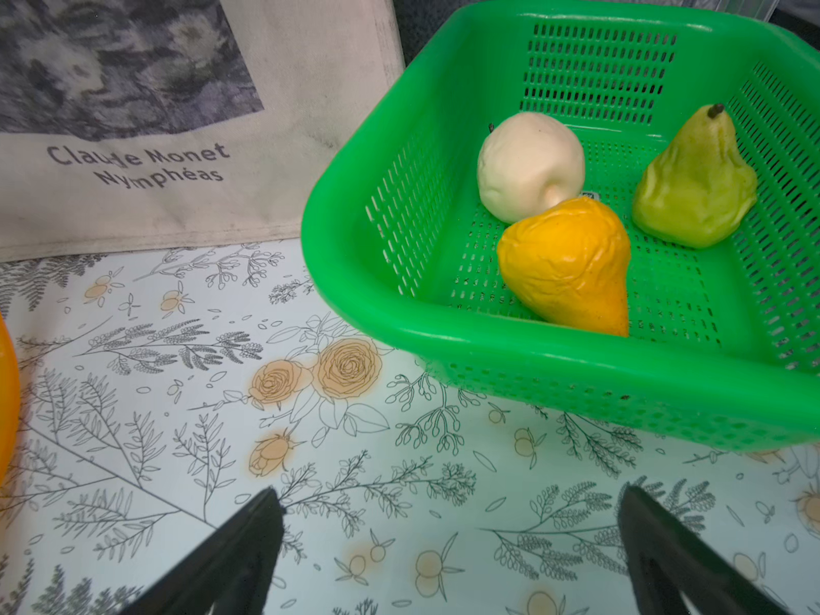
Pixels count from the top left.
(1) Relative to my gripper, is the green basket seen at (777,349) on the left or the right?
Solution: right
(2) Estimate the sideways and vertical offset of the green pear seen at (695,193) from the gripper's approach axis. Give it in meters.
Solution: right: 0.160 / up: 0.051
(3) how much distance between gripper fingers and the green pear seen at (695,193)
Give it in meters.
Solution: 0.238
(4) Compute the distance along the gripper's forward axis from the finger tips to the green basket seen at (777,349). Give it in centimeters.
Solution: 10.2
